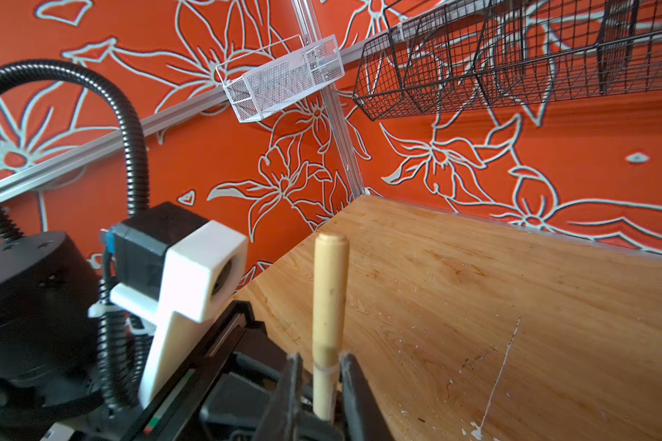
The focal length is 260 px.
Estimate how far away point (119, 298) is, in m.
0.113
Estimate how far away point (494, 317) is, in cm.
40.2
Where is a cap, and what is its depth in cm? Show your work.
Position in the image: (330, 297)
Endpoints: (312, 325), (343, 327)
Size in the image = √((343 - 312)² + (327 - 325)²) = 31 px
Actual size ≈ 1.2 cm
Depth = focal length · actual size / size in the image = 260 · 1.2 / 31 = 10.1 cm
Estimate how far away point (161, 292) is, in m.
0.106
